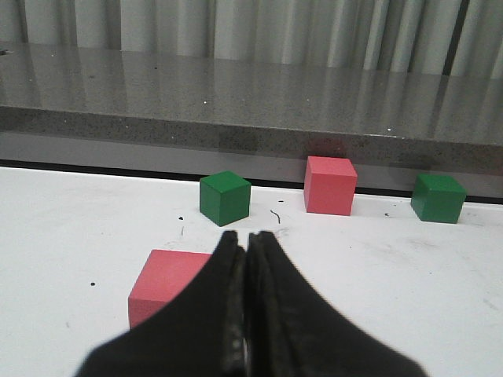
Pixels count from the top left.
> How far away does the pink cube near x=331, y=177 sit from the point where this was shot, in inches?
19.7 inches.
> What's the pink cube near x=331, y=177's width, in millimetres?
68 millimetres.
